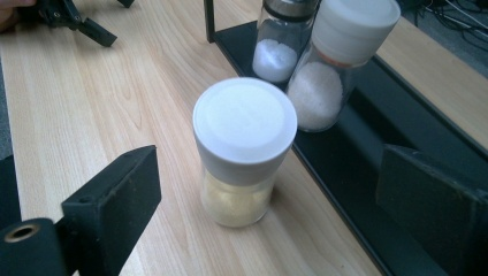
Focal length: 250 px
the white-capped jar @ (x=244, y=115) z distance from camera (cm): 13
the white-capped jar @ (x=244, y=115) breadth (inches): 2
